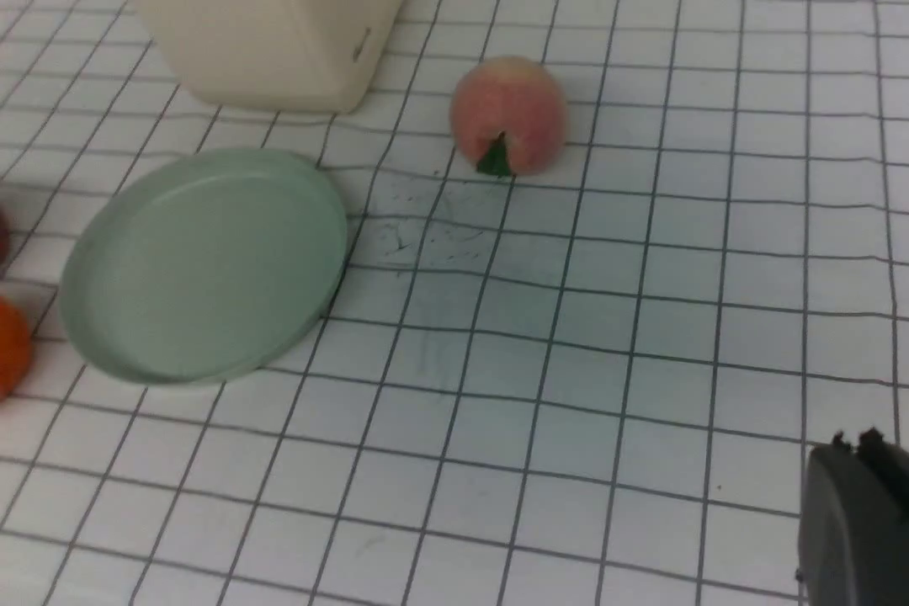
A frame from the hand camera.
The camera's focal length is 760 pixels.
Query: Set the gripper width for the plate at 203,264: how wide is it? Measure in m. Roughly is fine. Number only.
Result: 0.19
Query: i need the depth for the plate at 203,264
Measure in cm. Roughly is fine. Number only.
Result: 51
